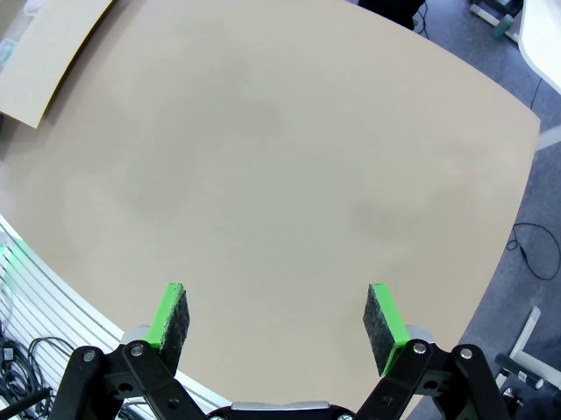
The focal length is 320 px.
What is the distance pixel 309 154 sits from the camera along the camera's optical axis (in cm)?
39.6

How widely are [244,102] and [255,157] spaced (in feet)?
0.260

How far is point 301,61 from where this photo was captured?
1.330 ft

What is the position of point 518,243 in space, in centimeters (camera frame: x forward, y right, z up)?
(117.6, 110.1, -13.2)

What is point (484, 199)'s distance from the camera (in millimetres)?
374

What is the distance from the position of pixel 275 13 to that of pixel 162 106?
21.9cm

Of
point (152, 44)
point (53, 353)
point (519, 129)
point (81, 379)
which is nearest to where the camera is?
point (81, 379)

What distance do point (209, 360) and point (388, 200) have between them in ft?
1.036

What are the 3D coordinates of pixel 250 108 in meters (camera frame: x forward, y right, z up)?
(0.406, -0.041, 0.142)

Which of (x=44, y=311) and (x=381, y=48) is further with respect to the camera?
(x=44, y=311)

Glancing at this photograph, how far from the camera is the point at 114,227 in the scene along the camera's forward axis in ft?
1.351

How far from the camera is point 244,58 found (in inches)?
16.21

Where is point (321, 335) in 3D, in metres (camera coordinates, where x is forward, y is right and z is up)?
(0.380, 0.051, -0.153)

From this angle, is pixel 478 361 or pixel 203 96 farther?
pixel 203 96

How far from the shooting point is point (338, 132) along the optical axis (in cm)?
39.5

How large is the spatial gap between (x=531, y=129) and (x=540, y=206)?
1188 millimetres

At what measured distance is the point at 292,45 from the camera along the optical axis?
40.8 cm

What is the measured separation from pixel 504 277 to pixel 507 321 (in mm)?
218

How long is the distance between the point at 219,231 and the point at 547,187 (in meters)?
1.617

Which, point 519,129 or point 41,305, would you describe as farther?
point 41,305

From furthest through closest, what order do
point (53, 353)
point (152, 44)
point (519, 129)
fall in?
point (53, 353)
point (152, 44)
point (519, 129)

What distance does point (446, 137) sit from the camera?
1.257 ft

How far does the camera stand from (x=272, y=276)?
0.390m
